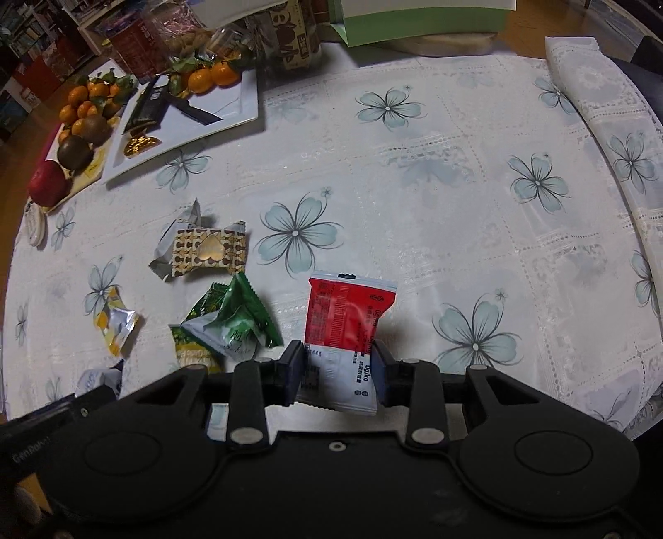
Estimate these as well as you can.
Tell me if the surface at 288,321 is farther away than the red-and-white snack packet at 348,319. -> yes
what is distance between the red-and-white snack packet at 348,319 and the heart at 209,251
I need it in centimetres. Just the number. -> 16.1
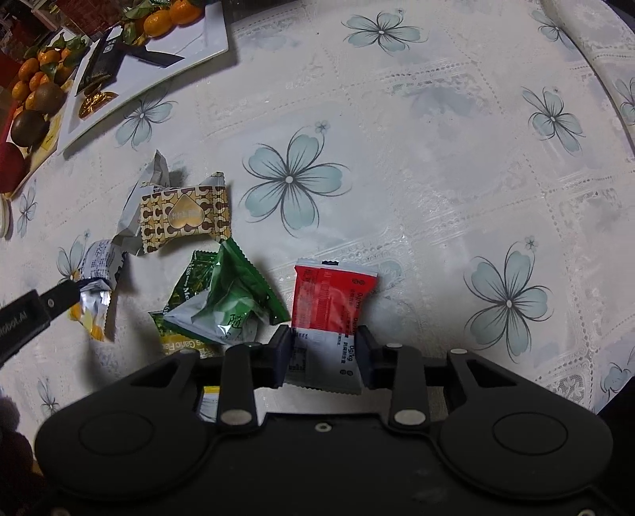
Tell me if the surface at 557,218 is farther away than the surface at 214,108. -> no
what is distance between the surface at 557,218 and the surface at 325,293
I need it in centimetres. Just the number. -> 19.2
